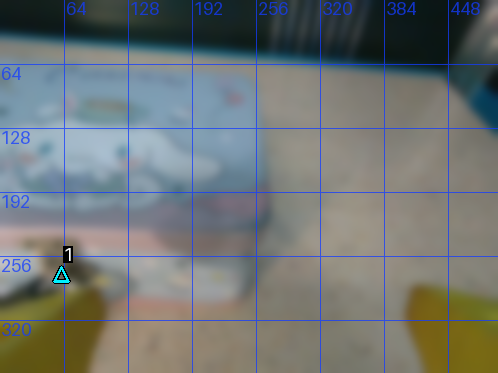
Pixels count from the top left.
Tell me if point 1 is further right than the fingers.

no

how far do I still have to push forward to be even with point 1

3.1 cm

